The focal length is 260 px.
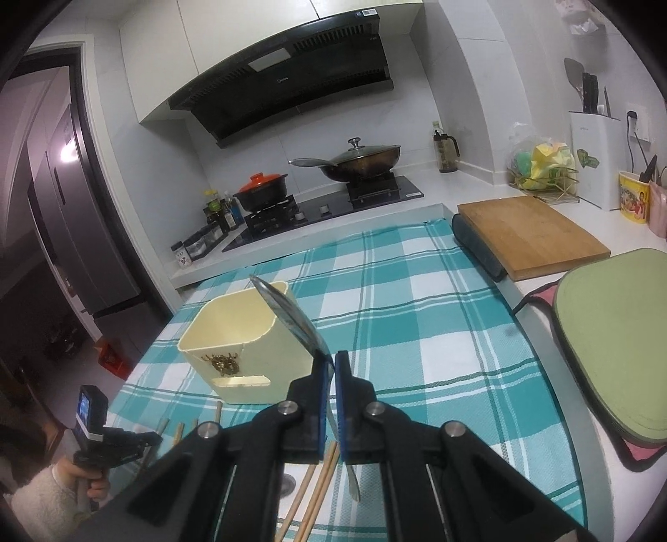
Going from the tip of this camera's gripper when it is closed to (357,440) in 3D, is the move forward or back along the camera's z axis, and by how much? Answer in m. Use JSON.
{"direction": "back", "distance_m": 0.066}

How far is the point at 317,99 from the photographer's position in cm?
91.5

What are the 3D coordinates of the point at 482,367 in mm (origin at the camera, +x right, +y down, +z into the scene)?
(192, 99, 269)

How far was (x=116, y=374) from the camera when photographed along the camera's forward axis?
1.327 metres

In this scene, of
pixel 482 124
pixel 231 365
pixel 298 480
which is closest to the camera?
pixel 298 480

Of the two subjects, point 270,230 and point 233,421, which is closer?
point 233,421

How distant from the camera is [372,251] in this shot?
0.639m

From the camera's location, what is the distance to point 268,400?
0.328 metres

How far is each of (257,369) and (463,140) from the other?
1.037 meters

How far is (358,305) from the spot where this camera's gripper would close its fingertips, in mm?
344

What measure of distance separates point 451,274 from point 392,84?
0.936 m

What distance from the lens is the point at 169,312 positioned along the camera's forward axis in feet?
3.010

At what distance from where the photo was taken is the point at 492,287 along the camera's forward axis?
1.251 ft

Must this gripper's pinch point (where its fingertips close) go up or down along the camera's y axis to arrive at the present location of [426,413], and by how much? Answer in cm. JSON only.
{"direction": "down", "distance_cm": 10.5}

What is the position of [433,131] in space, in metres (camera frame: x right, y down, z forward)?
(0.494, -0.745, 0.978)

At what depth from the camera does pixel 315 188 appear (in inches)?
48.30

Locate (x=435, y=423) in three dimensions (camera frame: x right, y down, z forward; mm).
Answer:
(117, 149, 237)

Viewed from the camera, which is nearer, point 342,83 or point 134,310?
point 342,83

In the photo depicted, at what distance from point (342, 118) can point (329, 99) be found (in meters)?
0.124

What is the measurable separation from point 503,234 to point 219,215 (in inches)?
48.57

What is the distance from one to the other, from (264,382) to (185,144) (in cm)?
135.1

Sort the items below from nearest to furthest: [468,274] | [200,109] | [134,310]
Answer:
[468,274], [200,109], [134,310]

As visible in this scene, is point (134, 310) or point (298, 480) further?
point (134, 310)

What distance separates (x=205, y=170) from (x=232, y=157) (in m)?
0.195

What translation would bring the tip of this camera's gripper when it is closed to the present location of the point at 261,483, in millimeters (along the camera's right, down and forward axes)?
(-15, 5, -88)

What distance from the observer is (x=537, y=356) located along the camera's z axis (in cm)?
23.8

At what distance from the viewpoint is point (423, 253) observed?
0.551 metres
